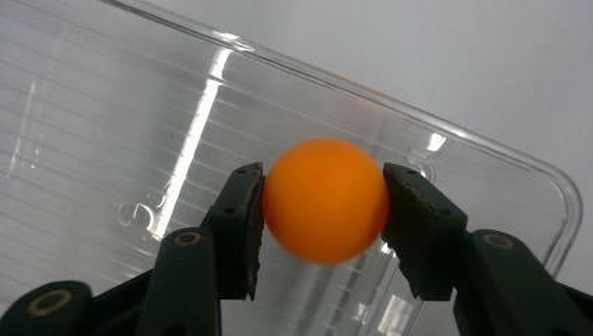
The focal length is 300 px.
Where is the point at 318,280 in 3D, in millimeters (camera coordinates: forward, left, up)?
(157, -11, -58)

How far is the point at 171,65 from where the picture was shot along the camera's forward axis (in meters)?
0.150

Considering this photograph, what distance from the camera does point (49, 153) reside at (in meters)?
0.160

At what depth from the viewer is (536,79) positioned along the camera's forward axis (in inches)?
5.51

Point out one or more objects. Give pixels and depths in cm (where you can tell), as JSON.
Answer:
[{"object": "orange ball", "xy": [325, 200], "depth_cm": 7.6}, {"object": "clear plastic tray", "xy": [105, 126]}]

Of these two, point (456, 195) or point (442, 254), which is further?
point (456, 195)

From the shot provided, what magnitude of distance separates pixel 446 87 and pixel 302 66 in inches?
2.72

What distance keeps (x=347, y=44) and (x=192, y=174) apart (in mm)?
100

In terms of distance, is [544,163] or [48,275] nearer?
[544,163]

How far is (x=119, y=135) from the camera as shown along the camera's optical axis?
15.6cm

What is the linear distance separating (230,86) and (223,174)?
0.144 ft

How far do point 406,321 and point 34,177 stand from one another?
8.31 inches

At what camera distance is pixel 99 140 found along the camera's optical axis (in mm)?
157

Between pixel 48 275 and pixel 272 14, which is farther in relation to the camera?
pixel 48 275

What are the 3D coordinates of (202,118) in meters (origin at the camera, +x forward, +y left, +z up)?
(0.151, 0.047, 0.025)

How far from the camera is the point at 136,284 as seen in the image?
62 mm

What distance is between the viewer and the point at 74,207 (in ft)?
0.530

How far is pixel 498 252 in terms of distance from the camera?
2.41 inches
